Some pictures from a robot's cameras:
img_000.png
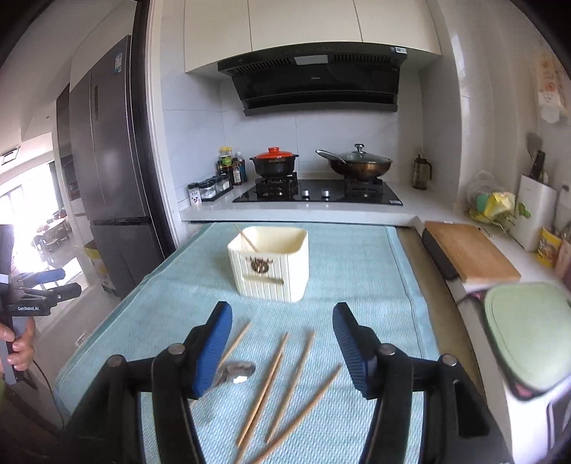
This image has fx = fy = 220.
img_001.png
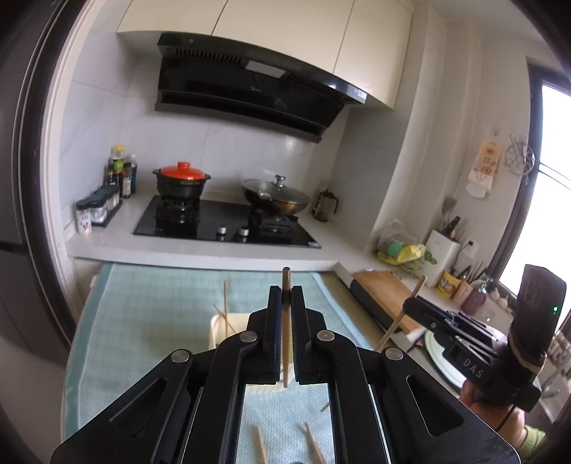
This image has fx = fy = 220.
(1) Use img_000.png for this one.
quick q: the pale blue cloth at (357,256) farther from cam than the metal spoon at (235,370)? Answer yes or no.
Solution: yes
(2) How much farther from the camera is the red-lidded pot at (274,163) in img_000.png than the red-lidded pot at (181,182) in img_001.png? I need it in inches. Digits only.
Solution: 11
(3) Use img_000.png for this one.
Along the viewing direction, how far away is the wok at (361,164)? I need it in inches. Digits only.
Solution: 35
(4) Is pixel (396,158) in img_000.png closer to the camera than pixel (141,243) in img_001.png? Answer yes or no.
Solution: no
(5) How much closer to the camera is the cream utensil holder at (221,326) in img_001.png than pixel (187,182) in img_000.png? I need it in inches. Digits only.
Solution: 26
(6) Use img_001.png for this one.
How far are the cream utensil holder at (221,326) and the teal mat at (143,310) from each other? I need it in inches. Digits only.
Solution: 10
